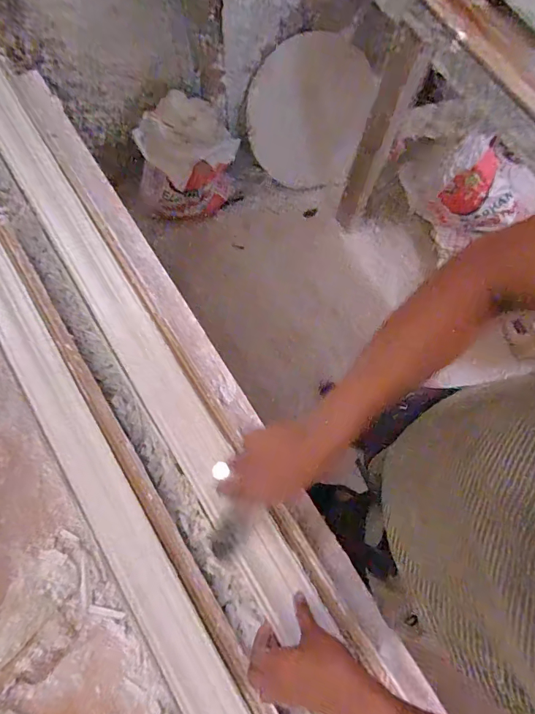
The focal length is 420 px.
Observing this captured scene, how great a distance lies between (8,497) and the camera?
0.63 m

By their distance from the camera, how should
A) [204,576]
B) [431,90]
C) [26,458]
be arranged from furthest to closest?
[431,90] > [26,458] > [204,576]

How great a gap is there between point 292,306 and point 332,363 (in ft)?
1.00

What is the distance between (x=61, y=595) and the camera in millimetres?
573

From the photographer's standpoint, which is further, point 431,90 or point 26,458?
point 431,90

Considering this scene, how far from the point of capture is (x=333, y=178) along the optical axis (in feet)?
5.53

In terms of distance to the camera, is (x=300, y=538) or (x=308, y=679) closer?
(x=308, y=679)

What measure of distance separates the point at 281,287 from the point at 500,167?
0.89m

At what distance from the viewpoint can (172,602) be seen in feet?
1.74

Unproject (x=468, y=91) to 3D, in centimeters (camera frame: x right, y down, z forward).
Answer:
(44.9, -59.3, 92.9)

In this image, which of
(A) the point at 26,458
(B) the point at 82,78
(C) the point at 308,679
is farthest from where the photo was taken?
(B) the point at 82,78

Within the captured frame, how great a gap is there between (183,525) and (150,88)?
138.2 centimetres

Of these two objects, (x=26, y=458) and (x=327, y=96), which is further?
(x=327, y=96)

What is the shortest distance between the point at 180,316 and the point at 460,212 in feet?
4.25

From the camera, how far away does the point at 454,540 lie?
0.43m

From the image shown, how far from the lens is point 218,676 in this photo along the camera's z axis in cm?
49.9

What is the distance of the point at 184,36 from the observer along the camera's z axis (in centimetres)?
125.5

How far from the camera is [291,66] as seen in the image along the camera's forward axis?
138.9 cm

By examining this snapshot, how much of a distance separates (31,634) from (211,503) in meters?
0.30

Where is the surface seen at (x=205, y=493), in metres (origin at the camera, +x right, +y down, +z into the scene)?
(-0.083, 0.182, 0.555)

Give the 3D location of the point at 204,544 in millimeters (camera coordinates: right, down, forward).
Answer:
(-87, 259, 572)

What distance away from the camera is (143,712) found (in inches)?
21.15

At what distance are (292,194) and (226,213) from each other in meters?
0.29
